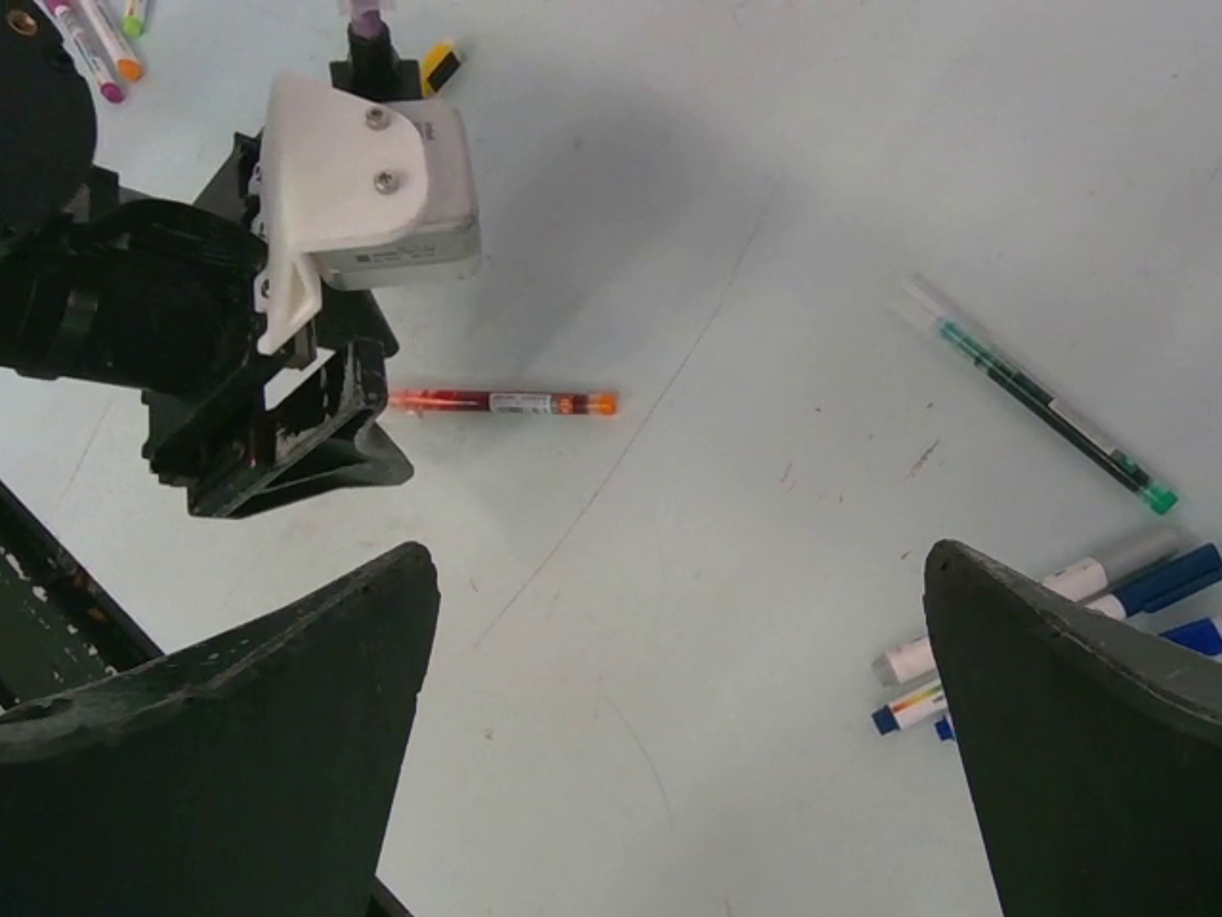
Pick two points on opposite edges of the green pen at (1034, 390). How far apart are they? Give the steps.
Physical size ≈ 13.8 cm
Edges: (905, 290), (1176, 501)
Size in pixels = √((1176 − 905)² + (501 − 290)²) = 343 px
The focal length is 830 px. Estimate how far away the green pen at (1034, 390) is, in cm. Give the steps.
Depth = focal length × physical size ÷ size in pixels = 830 × 13.8 ÷ 343 = 33.4 cm
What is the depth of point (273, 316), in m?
0.223
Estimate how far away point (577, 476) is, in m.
0.369
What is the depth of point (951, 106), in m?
0.389
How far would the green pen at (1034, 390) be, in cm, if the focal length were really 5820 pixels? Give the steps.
Depth = focal length × physical size ÷ size in pixels = 5820 × 13.8 ÷ 343 = 234.2 cm
